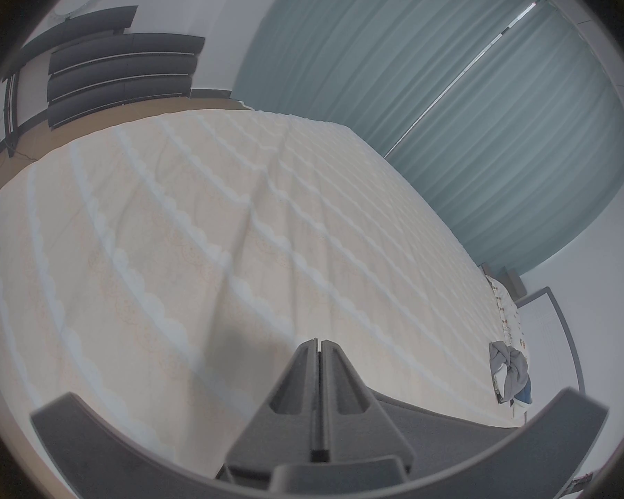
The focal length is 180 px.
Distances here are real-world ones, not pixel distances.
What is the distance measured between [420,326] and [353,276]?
16.9 cm

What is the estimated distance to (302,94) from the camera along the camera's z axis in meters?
1.327

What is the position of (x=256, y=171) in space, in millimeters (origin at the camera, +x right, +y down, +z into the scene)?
(-92, -130, 278)

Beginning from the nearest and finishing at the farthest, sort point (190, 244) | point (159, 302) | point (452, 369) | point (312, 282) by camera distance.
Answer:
point (159, 302) < point (190, 244) < point (312, 282) < point (452, 369)

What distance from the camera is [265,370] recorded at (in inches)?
5.33

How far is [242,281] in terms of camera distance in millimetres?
170

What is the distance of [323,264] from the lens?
0.239m

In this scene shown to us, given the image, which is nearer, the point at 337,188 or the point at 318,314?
the point at 318,314

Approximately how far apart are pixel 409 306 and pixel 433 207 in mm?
1339

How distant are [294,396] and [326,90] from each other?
1813 mm

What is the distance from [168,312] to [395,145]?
5.106ft

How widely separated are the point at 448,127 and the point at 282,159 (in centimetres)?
138.5

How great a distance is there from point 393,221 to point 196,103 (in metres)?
2.101

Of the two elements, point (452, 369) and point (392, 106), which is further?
point (392, 106)

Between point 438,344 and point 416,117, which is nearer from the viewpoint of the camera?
point 438,344

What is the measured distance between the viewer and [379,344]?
213 millimetres

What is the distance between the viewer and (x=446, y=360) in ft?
0.872

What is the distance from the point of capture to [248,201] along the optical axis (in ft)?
0.760

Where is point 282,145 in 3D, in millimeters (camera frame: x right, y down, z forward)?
(-68, -239, 377)

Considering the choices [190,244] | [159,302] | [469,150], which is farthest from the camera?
[469,150]

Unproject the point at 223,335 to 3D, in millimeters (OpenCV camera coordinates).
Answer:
(-75, 72, 134)

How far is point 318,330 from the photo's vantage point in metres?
0.183

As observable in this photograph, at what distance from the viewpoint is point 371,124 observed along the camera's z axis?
118.3cm
